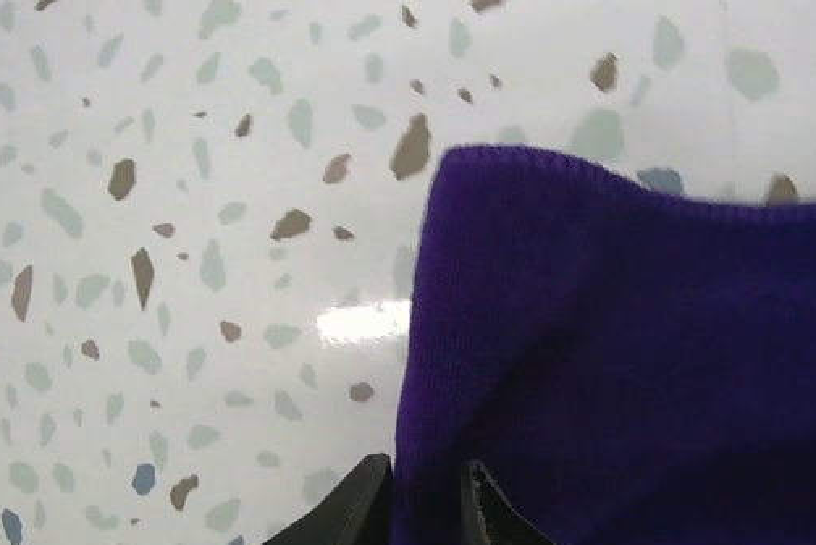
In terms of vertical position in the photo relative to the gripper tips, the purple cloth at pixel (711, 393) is further up.
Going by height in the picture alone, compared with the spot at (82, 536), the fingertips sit higher.
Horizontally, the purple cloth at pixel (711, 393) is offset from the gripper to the right.
